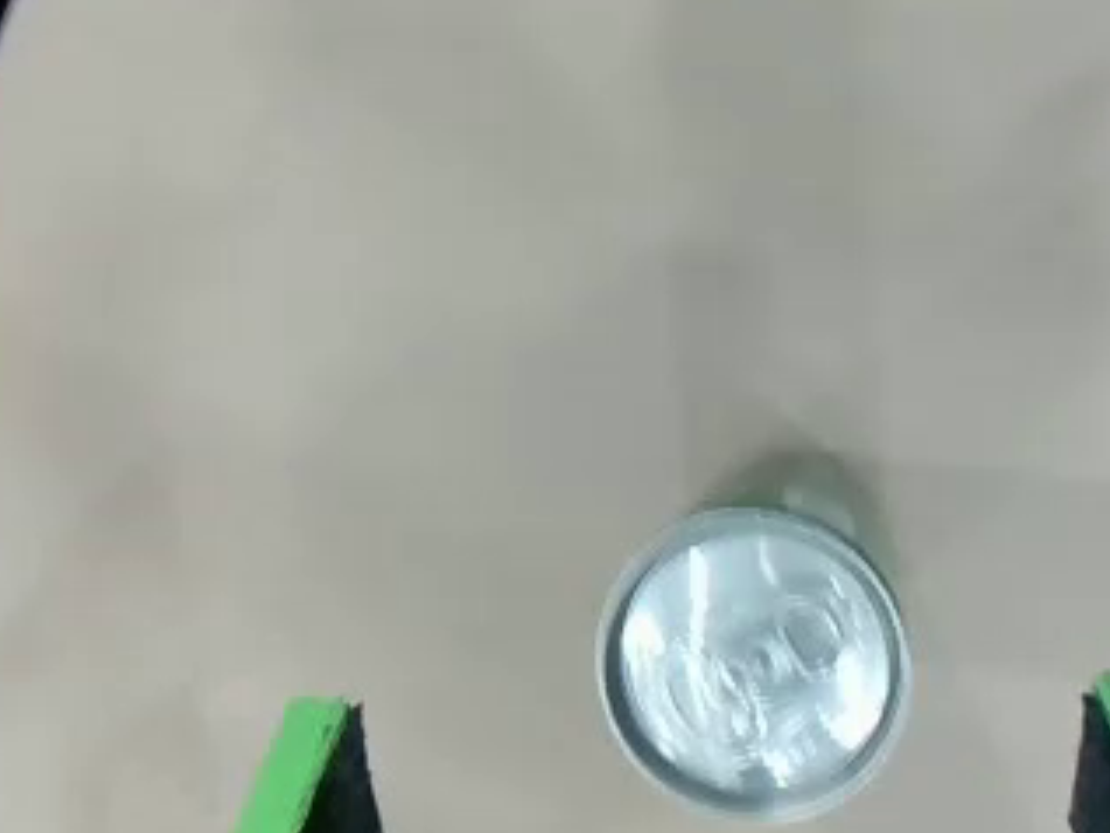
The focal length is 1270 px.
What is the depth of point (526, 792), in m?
0.34
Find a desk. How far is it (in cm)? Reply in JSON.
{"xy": [1083, 36], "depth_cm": 32.8}
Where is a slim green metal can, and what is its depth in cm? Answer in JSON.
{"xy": [754, 666], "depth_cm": 20.7}
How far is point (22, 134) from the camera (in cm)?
35.7
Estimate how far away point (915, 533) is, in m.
0.33
